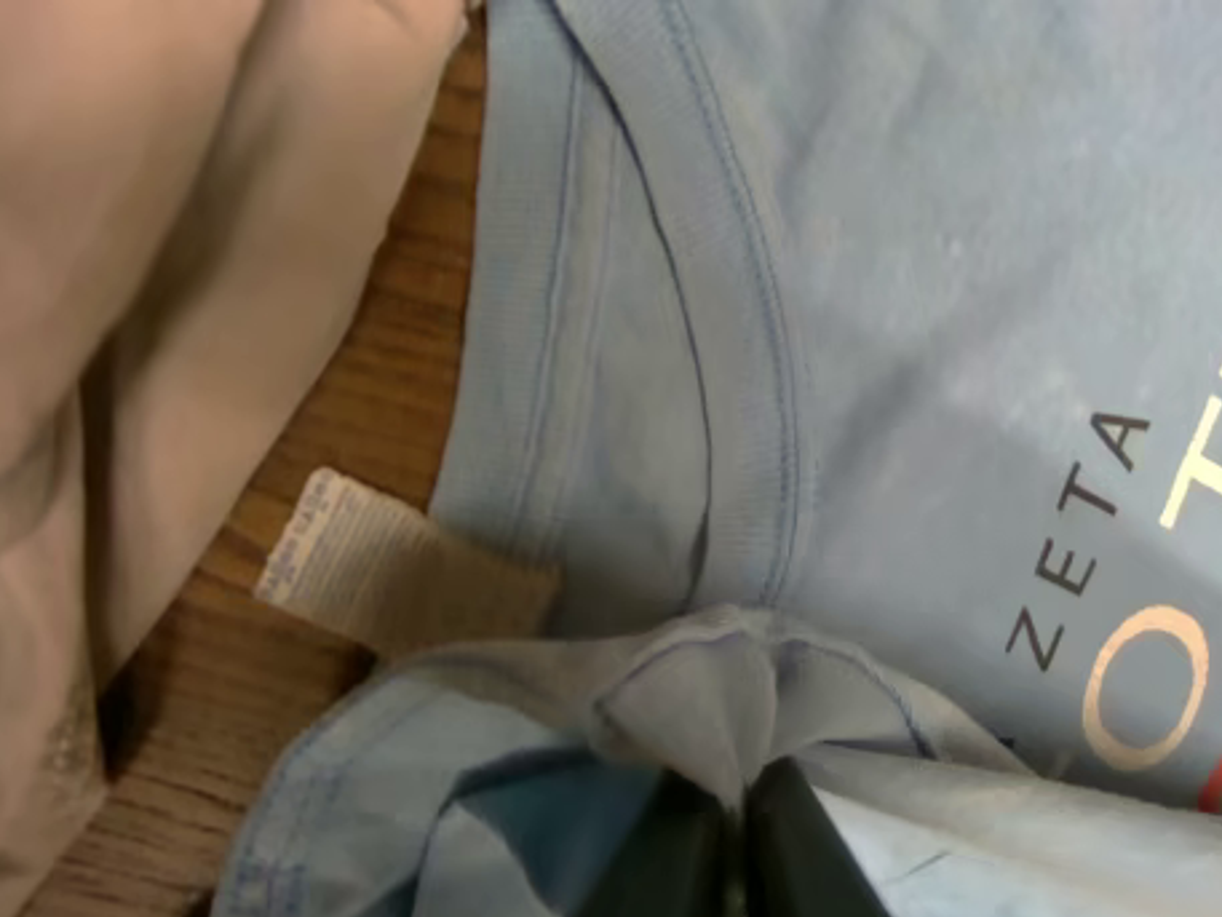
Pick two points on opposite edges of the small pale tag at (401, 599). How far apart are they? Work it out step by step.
True size ~ 2.7 cm
Edge pixels: (377, 653), (435, 524)
Size in pixels = sqrt((435 - 377)**2 + (653 - 524)**2) = 141 px
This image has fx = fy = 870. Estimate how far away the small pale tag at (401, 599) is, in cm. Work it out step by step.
Distance = focal length * true size / size in pixels = 870 * 2.7 / 141 = 16.7 cm
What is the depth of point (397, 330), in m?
0.15
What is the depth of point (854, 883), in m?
0.06
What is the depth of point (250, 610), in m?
0.15
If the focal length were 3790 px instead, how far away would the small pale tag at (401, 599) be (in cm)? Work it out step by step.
Distance = focal length * true size / size in pixels = 3790 * 2.7 / 141 = 72.6 cm
